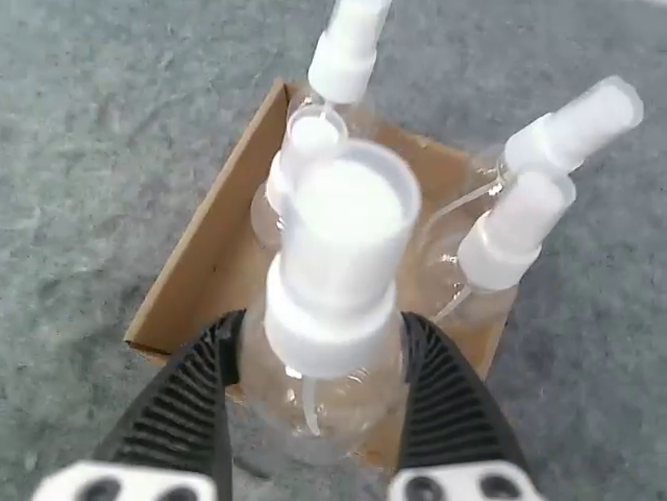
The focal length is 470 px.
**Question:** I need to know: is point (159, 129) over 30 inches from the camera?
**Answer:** No.

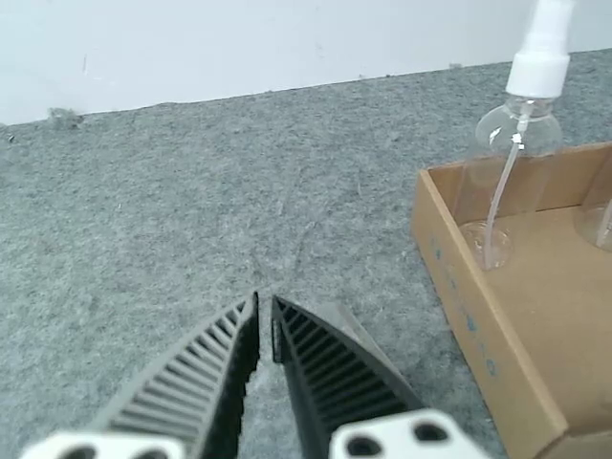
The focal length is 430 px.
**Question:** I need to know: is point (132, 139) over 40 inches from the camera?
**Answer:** No.

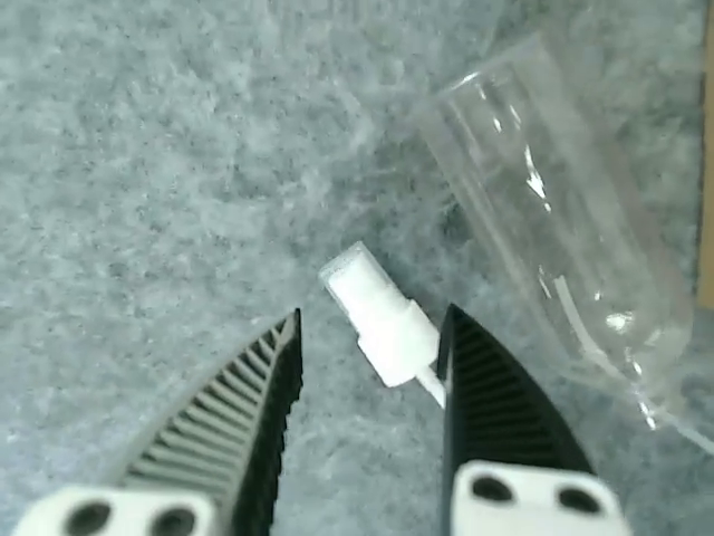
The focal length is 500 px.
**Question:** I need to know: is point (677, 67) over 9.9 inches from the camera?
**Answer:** No.

